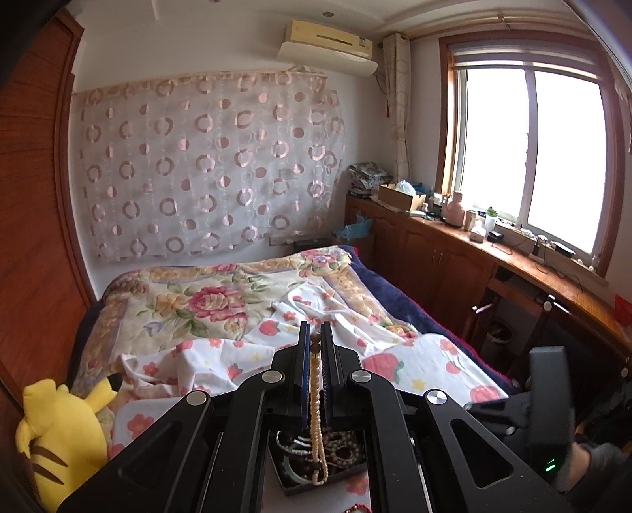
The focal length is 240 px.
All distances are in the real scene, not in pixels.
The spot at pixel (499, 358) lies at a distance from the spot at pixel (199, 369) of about 1674 mm.
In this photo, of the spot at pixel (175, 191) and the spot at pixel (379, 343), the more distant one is the spot at pixel (175, 191).
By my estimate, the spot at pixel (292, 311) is 974 mm from the camera.
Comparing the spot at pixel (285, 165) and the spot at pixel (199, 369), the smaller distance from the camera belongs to the spot at pixel (199, 369).
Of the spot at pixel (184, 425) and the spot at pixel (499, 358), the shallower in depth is the spot at pixel (184, 425).
